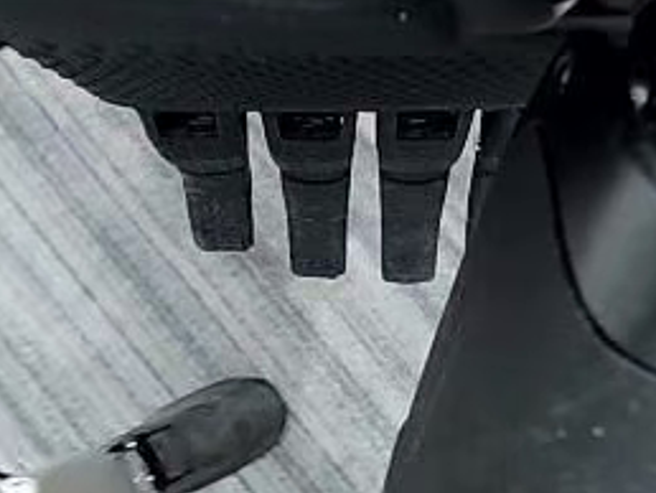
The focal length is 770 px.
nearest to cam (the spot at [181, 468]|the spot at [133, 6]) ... The spot at [133, 6]
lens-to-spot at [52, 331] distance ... 57 cm
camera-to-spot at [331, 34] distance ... 6 cm
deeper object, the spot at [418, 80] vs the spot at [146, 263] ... The spot at [146, 263]
